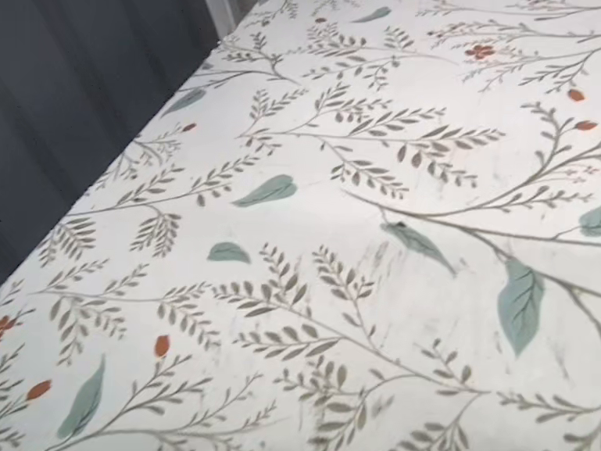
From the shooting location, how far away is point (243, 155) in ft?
0.941

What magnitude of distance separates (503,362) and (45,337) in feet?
0.612

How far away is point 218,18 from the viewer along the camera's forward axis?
47.9 centimetres

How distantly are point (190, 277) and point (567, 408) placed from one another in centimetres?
15.6

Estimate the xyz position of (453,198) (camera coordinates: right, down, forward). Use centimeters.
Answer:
(6.6, -1.0, 22.3)

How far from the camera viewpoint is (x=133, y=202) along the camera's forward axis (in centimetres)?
28.4

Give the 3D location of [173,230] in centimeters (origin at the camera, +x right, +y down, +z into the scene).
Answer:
(-6.0, 0.4, 25.8)

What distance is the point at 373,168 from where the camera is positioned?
0.824 ft

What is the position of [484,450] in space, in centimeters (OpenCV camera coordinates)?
(5.4, 6.2, 14.5)

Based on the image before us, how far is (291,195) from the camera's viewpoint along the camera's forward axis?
25.4cm

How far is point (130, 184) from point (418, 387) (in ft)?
0.642

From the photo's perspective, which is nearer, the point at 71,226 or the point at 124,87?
the point at 71,226

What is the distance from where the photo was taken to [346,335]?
0.188m

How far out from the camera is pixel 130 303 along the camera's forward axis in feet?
0.757

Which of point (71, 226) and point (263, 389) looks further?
point (71, 226)

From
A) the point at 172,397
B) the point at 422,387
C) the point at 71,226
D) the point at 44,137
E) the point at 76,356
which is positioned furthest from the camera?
the point at 44,137

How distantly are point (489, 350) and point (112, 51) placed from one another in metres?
0.324

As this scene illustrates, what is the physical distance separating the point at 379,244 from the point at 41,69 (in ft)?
0.792

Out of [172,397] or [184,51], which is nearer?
[172,397]

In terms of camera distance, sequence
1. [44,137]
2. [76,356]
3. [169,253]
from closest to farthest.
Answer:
[76,356] → [169,253] → [44,137]

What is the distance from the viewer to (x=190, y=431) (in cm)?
17.8

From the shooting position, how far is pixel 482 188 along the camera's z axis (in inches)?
8.75

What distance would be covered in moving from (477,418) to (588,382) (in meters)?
0.036
